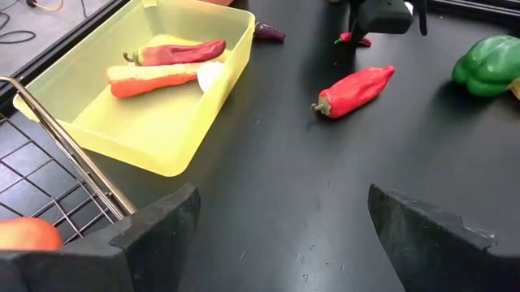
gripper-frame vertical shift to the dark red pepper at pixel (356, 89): Up by 0.011 m.
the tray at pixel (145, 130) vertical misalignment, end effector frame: Down by 0.037 m.
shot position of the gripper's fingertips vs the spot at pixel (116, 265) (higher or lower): Higher.
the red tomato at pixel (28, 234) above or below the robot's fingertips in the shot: Below.
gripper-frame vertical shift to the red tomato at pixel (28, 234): Down by 0.078 m.
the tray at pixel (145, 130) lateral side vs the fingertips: Left.
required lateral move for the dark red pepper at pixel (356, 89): Right.
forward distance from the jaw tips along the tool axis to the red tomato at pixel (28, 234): 0.072 m.
